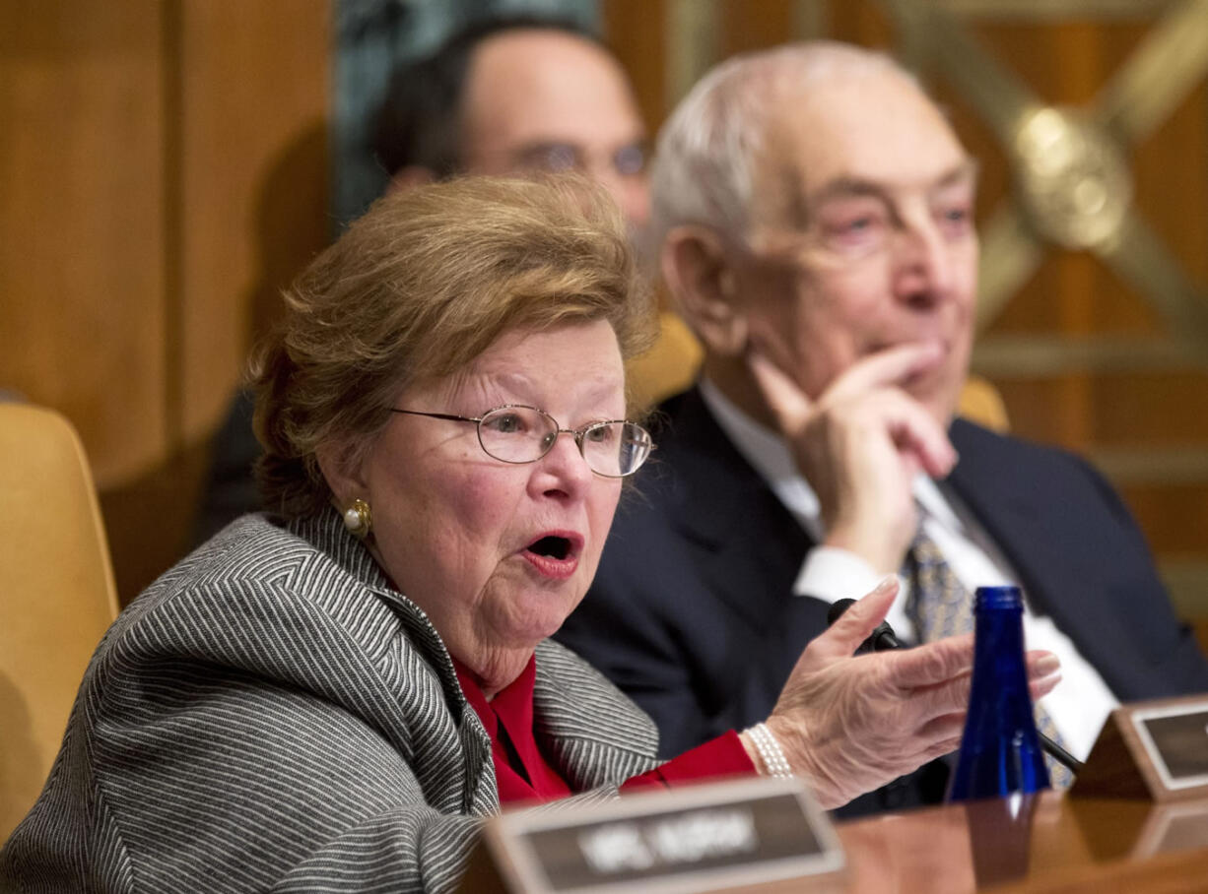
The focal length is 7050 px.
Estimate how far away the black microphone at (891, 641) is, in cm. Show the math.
Edges: (831, 606), (1076, 773)
Actual size across the line of sight ≈ 18.2 cm
Size in pixels = sqrt((1076 - 831)^2 + (773 - 606)^2) = 297 px
Distance = focal length * actual size / size in pixels = 7050 * 18.2 / 297 = 432.0 cm
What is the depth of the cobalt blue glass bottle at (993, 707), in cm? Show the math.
Edges: (979, 587), (1004, 798)
Actual size across the line of sight ≈ 12.5 cm
Size in pixels = sqrt((1004 - 979)^2 + (798 - 587)^2) = 212 px
Distance = focal length * actual size / size in pixels = 7050 * 12.5 / 212 = 415.7 cm
